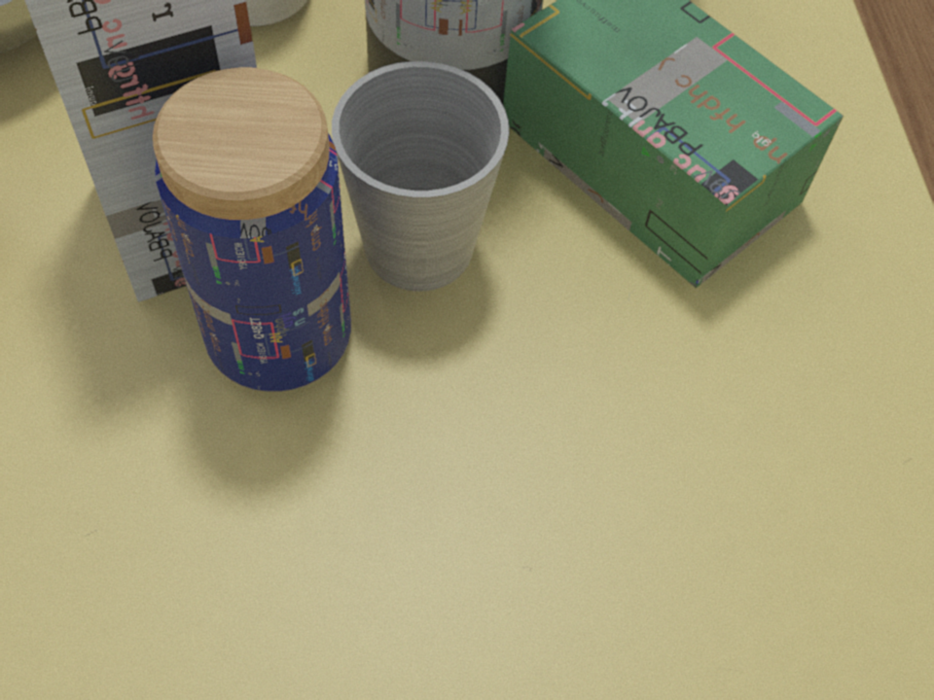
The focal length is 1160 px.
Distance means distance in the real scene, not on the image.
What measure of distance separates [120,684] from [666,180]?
0.31m

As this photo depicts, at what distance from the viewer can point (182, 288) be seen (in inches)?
20.90

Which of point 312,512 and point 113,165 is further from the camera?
point 312,512

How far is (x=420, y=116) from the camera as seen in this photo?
513 mm

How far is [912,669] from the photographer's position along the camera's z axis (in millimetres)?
455

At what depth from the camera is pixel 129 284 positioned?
0.53m

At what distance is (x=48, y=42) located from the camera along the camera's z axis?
388 millimetres

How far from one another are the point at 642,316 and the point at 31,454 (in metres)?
0.28

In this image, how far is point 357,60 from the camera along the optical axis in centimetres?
60.7

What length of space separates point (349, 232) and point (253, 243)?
0.485 feet

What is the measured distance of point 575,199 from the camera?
566 mm

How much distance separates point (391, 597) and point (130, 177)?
0.20 m

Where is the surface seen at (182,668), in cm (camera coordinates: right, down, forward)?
(-10.9, 12.2, 44.4)

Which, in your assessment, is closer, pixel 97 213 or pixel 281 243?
pixel 281 243

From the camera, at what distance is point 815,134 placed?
20.03 inches

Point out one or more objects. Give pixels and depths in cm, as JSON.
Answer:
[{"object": "jar", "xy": [257, 225], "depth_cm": 40.1}, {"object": "box", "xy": [666, 123], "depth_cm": 50.8}]

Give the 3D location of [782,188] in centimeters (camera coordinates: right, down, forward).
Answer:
(14.4, -7.4, 52.8)

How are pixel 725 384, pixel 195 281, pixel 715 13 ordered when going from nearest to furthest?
pixel 195 281 < pixel 725 384 < pixel 715 13
